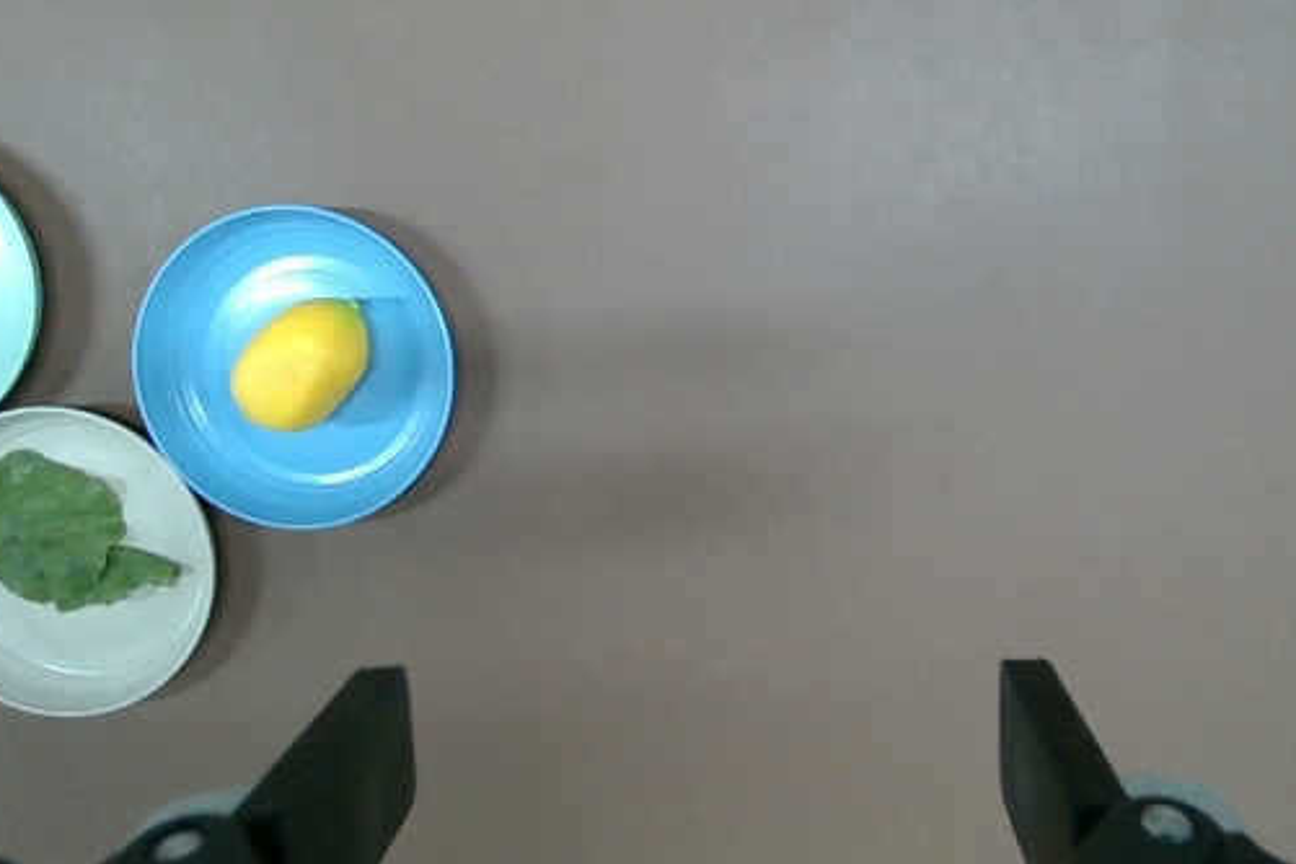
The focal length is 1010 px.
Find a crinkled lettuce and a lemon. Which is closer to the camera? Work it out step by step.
Crinkled lettuce: pixel (40, 521), depth ~ 62.4 cm
Lemon: pixel (306, 358), depth ~ 56.2 cm
Compare the depths: 56.2 < 62.4
Closer to the camera: lemon
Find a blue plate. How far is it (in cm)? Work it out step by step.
Position in the image: (254, 262)
Opposite edges: (293, 208), (293, 529)
Size in the image = 529 - 208 = 321 px
Real size ~ 19.7 cm
Distance = focal length * real size / size in the image = 1010 * 19.7 / 321 = 62.0 cm
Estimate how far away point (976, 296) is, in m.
0.607
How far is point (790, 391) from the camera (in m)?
0.618
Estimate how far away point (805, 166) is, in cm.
60.4
